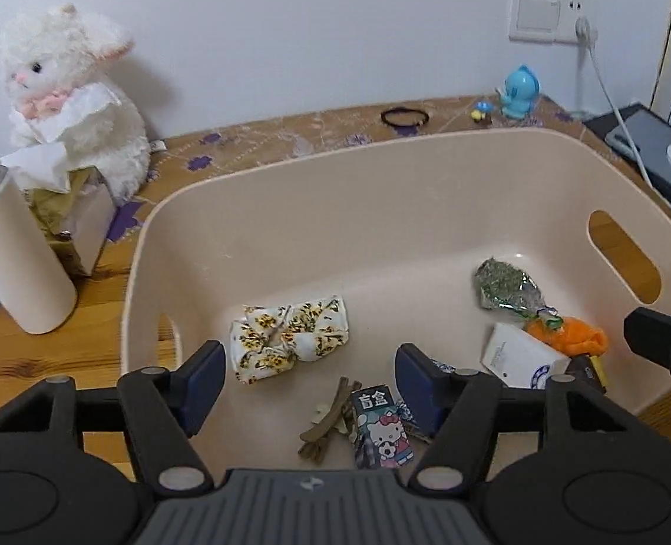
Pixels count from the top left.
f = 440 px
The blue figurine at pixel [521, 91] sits 20 inches from the camera.
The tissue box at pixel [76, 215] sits 13 inches from the camera.
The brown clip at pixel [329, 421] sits 10 inches from the camera.
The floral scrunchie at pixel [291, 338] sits 11 inches from the camera.
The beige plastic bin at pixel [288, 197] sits 11 inches from the camera.
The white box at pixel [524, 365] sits 10 inches from the camera.
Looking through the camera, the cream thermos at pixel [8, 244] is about 10 inches away.
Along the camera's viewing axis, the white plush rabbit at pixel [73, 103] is 14 inches out.
